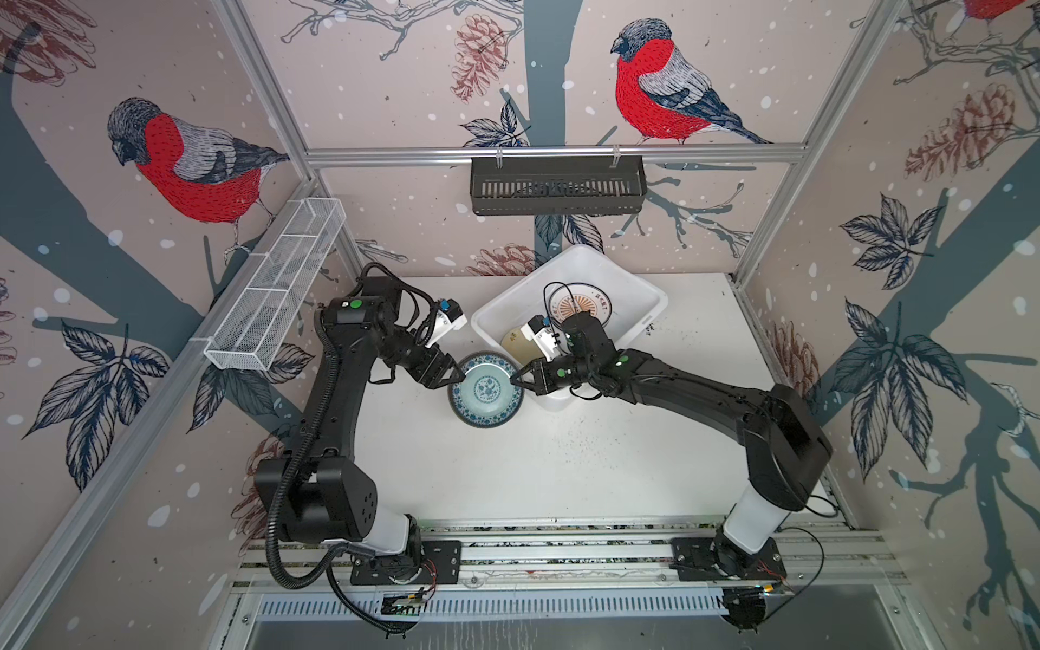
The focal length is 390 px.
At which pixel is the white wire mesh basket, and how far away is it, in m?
(259, 320), 0.739 m
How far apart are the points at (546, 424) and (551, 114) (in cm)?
72.9
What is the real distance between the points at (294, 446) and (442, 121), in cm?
77.1
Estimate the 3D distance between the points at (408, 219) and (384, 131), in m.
0.246
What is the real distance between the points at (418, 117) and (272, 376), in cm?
66.5
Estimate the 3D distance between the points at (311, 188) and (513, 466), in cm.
81.7
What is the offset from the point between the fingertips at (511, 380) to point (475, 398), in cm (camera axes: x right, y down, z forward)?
-7.1, 3.5, -1.1
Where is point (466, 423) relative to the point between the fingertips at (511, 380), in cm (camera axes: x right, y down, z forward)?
-8.6, 7.8, -3.6
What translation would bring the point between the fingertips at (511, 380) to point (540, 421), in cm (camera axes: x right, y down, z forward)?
6.2, 12.0, 13.6
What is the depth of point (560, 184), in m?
1.063
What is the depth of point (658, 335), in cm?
109.4
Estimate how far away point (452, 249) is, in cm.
120.2
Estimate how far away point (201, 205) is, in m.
0.687
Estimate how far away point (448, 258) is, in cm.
122.6
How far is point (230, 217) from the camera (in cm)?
75.2
